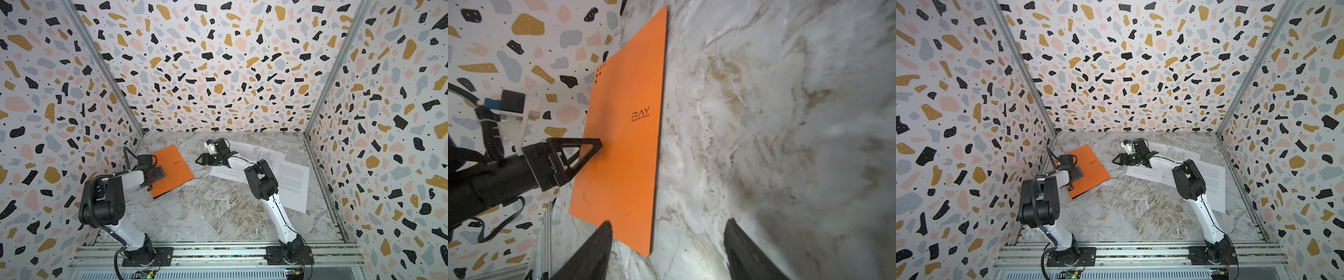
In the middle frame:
Q1. Find: distance between gripper tips and the folder at <627, 149>. I need it in cm. Tell me briefly.
A1. The folder at <627, 149> lies roughly 14.8 cm from the fingertips.

